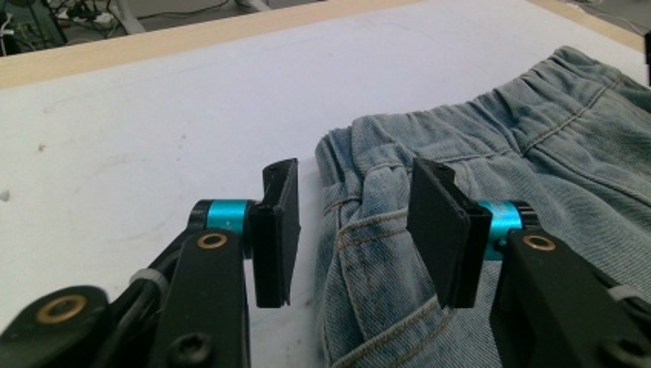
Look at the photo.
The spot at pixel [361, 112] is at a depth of 223 mm.
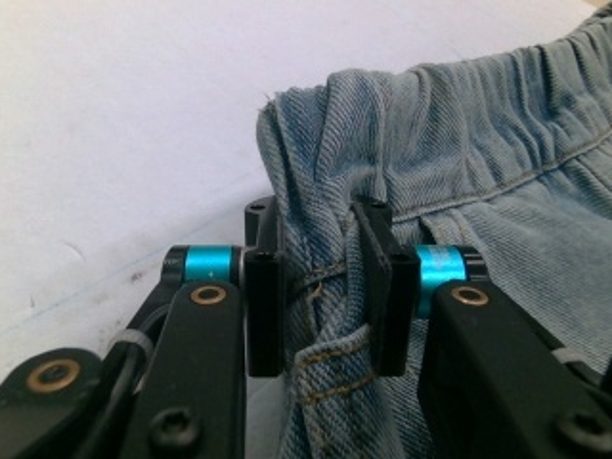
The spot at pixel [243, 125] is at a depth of 179 mm.
